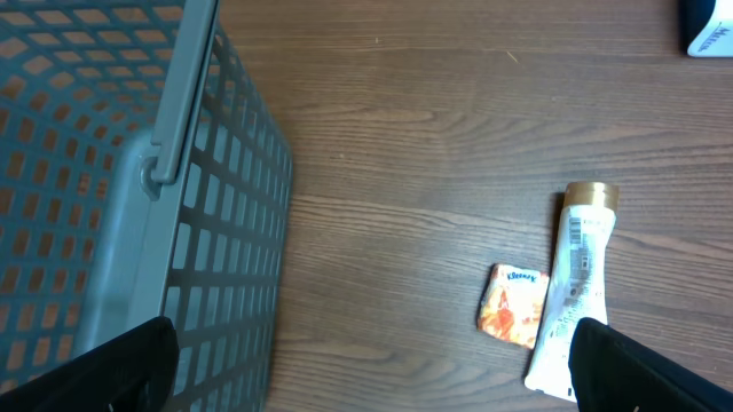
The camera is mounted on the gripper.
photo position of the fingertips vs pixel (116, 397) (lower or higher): higher
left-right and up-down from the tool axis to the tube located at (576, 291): 7.9 in to the right; 6.1 in down
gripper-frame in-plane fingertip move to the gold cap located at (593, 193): 8.6 in to the right; 2.9 in down
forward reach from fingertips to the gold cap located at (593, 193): 10.1 in
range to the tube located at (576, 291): 13.9 in
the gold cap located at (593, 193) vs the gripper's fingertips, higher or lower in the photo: higher
